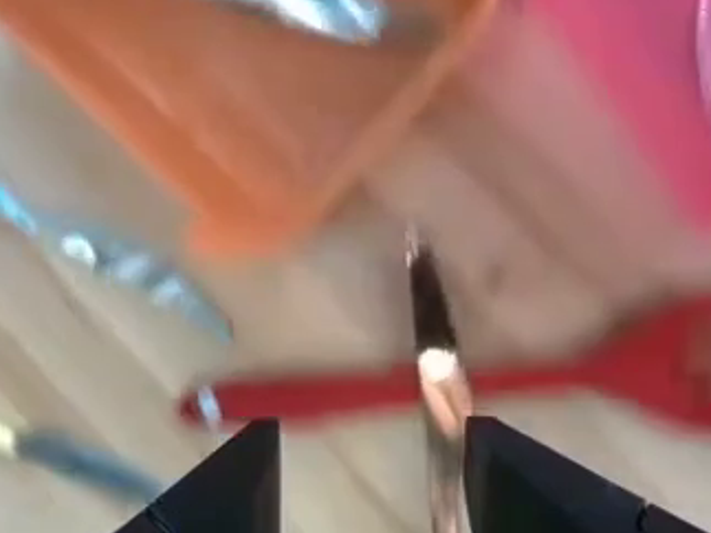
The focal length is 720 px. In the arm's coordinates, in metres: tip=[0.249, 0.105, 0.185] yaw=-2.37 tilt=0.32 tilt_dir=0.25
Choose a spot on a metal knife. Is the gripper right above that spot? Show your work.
Metal knife: pixel (117, 260)
Where the gripper would land: (476, 282)
Gap right in the image: about -0.162 m
Gap up in the image: about 0.004 m
Image right, in the arm's axes = (cos(yaw), sin(yaw)) = (cos(-2.37), sin(-2.37)) = (-0.717, -0.697)
Image up, in the arm's axes = (-sin(yaw), cos(yaw)) = (0.697, -0.717)
Move = gap right * image right + gap up * image up = -0.162 * (-0.717, -0.697) + 0.004 * (0.697, -0.717) = (0.119, 0.110) m
New position = tip + move = (0.249, 0.105) + (0.119, 0.110) = (0.368, 0.215) m
Length of the move = sqrt(0.119^2 + 0.110^2) = 0.162 m
Lined up (within 0.02 m)? 0.162 >= 0.02, so no
